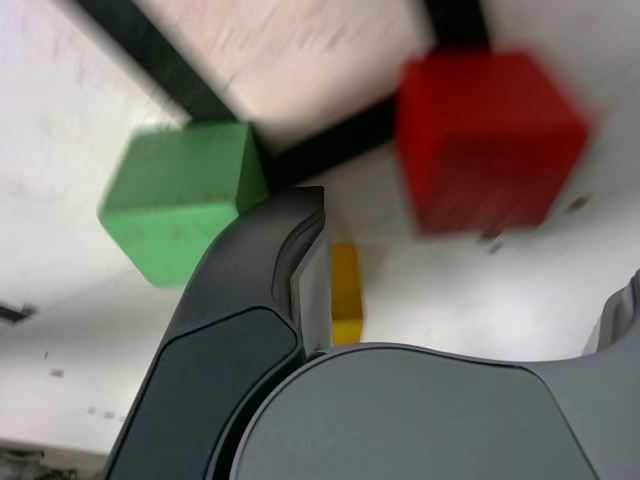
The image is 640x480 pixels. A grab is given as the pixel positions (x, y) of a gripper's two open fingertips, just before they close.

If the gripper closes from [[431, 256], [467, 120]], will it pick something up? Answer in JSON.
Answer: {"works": false, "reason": "finger_hits_object"}

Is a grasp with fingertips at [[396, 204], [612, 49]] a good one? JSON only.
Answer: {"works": true}

